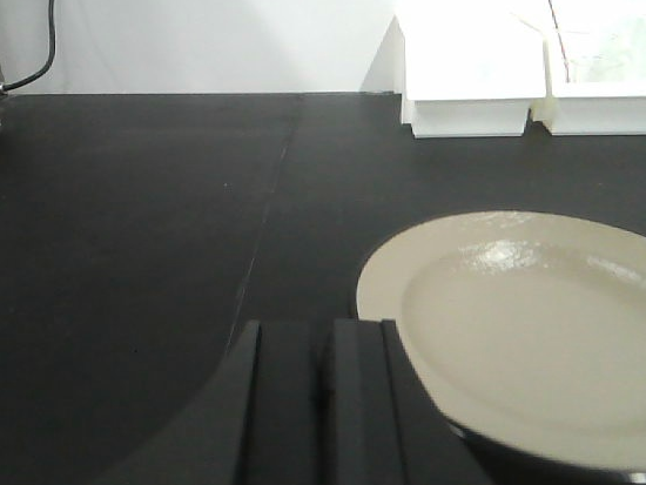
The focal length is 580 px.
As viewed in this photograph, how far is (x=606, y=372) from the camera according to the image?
12.26 inches

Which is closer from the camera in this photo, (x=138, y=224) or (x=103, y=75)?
(x=138, y=224)

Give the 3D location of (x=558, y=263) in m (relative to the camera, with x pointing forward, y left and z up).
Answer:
(0.388, -0.156, -0.014)

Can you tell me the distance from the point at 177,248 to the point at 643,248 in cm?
34.9

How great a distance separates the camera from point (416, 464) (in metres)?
0.078

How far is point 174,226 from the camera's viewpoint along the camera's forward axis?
1.732ft

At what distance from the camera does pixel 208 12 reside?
837 millimetres

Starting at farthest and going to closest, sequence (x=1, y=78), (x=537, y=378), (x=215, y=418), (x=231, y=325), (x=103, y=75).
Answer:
(x=103, y=75) → (x=1, y=78) → (x=231, y=325) → (x=537, y=378) → (x=215, y=418)

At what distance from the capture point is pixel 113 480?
0.071m

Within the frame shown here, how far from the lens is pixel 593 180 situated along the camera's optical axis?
0.580 m

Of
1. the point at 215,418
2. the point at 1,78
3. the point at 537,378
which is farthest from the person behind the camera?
the point at 1,78

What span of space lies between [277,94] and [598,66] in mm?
459

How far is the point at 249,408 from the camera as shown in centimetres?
8.9

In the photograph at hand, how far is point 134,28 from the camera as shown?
0.854 metres

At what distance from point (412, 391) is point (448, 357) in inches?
9.26

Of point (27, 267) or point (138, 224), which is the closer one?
point (27, 267)

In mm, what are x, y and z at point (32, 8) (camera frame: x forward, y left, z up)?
(846, 429, 345)

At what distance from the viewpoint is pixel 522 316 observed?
0.354m

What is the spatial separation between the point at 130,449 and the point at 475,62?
0.717 m

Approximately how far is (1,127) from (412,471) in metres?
0.856

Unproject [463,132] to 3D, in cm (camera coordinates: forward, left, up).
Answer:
(68.9, -16.7, 13.2)
